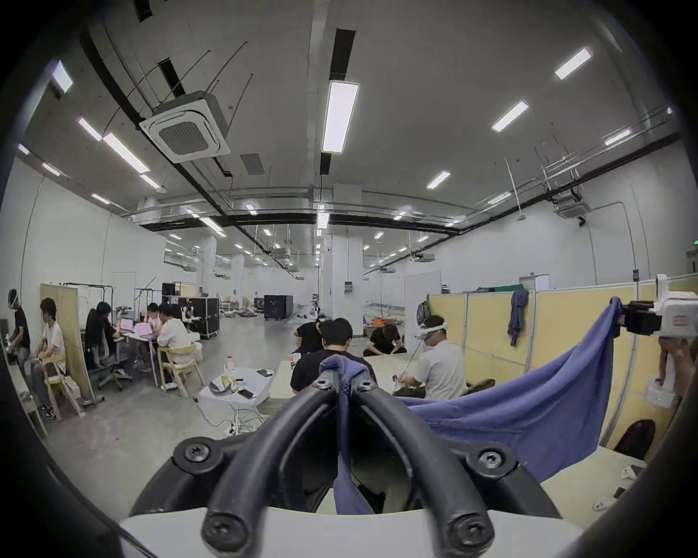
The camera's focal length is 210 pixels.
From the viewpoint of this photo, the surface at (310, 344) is 9.2 feet away.
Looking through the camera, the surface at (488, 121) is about 10.4 feet away.
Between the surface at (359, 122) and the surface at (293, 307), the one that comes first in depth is the surface at (359, 122).
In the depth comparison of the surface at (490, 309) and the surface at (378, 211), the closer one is the surface at (490, 309).
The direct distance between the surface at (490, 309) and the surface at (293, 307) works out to 23.2 feet.
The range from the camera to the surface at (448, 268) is 28.6 feet.
